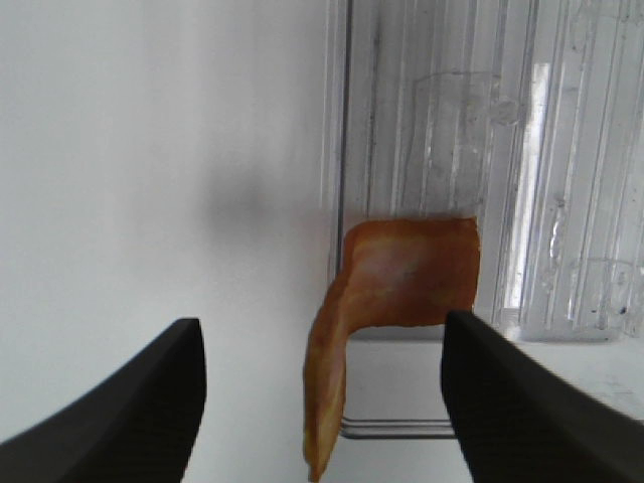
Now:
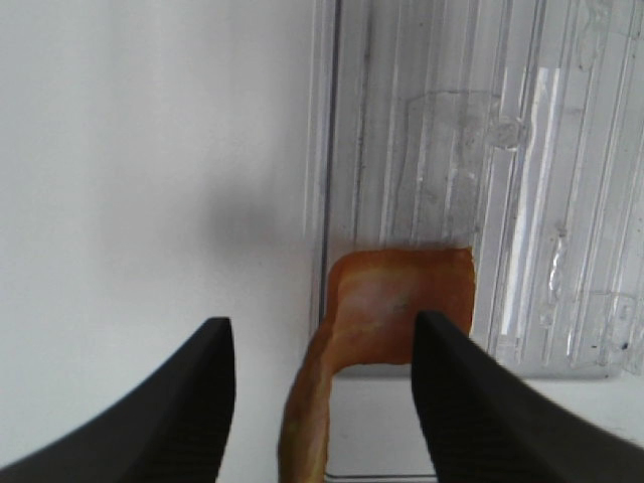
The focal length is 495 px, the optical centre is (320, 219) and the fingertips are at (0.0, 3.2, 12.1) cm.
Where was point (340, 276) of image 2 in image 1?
[354, 244]
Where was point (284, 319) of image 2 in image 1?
[302, 284]
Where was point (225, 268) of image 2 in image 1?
[248, 239]
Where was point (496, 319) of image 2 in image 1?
[500, 284]
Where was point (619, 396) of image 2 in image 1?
[619, 358]
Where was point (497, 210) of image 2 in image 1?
[499, 183]
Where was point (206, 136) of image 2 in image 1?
[231, 118]
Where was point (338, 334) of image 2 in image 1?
[352, 298]
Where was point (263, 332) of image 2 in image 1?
[282, 296]
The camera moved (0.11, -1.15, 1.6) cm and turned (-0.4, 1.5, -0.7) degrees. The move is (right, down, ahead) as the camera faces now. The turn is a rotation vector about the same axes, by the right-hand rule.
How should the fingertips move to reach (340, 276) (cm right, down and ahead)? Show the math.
Match in image 1: (354, 244)
Lens distortion: small
Corrected for the turn = (354, 244) rotated by (0.4, -1.5, 0.7) degrees = (341, 241)
Disparity in y = 241 - 276 = -35 px
Pixels from centre = 241 - 219 = 22 px
Depth = (focal length × move down - pixels from centre × move ahead) / disparity = (495 × (-1.15) - 22 × 1.6) / (-35) = (-569.25 - 35.2) / (-35) = -604.45 / (-35) = 17.3 cm
Right of the camera = (x - centre x) × depth / focal length = (340 - 320) × 17.3 / 495 = 0.7 cm
Down from the camera = (y - centre y) × depth / focal length = (276 - 219) × 17.3 / 495 = 2.0 cm
Offset = (right, down, depth) - fingertips = (0.7, 2.0, 17.3) - (0.0, 3.2, 12.1) = (0.7, -1.2, 5.2) cm
Is that point where the fingertips would close? no
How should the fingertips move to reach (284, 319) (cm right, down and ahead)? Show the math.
Match in image 1: (302, 284)
Lens distortion: small
Corrected for the turn = (302, 284) rotated by (0.4, -1.5, 0.7) degrees = (288, 280)
Disparity in y = 280 - 319 = -39 px
Pixels from centre = 280 - 219 = 61 px
Depth = (focal length × move down - pixels from centre × move ahead) / disparity = (495 × (-1.15) - 61 × 1.6) / (-39) = (-569.25 - 97.6) / (-39) = -666.85 / (-39) = 17.1 cm
Right of the camera = (x - centre x) × depth / focal length = (284 - 320) × 17.1 / 495 = -1.2 cm
Down from the camera = (y - centre y) × depth / focal length = (319 - 219) × 17.1 / 495 = 3.5 cm
Offset = (right, down, depth) - fingertips = (-1.2, 3.5, 17.1) - (0.0, 3.2, 12.1) = (-1.2, 0.3, 5.0) cm
Is that point where the fingertips would close? no
